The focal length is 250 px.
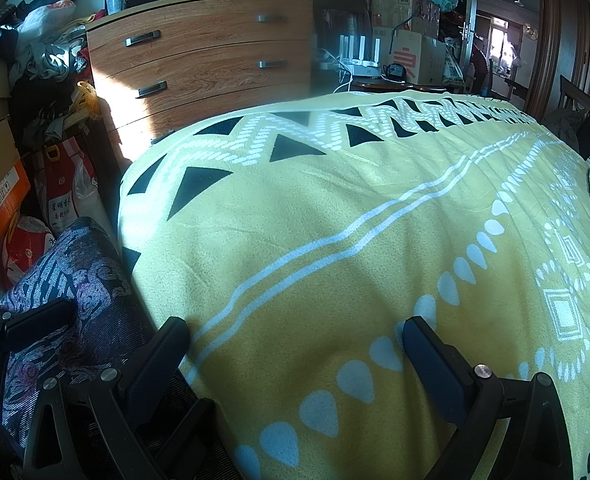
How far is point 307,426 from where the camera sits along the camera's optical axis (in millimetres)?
74

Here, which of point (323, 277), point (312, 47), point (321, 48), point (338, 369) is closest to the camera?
point (338, 369)

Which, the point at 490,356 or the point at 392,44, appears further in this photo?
the point at 392,44

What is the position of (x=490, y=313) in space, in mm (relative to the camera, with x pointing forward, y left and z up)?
(111, -112, -42)

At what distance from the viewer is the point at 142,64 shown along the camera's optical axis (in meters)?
0.574

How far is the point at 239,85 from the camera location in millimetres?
827

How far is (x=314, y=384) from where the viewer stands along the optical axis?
0.086 m

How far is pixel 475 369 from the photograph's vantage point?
6.0 cm

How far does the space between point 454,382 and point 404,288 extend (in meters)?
0.062

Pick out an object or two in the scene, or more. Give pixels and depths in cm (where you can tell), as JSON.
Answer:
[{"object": "blanket", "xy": [339, 220], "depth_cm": 14.3}, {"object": "garment", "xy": [75, 285]}]

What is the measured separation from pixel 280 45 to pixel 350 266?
1.017 m

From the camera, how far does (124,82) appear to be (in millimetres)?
580

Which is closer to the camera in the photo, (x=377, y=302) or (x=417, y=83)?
(x=377, y=302)

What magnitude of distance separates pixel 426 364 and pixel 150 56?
38.11 inches

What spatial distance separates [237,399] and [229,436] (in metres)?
0.016

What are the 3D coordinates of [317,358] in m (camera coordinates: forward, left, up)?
(0.093, -0.009, -0.047)

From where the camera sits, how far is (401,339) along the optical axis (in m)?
0.102

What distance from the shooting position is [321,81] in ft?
3.564
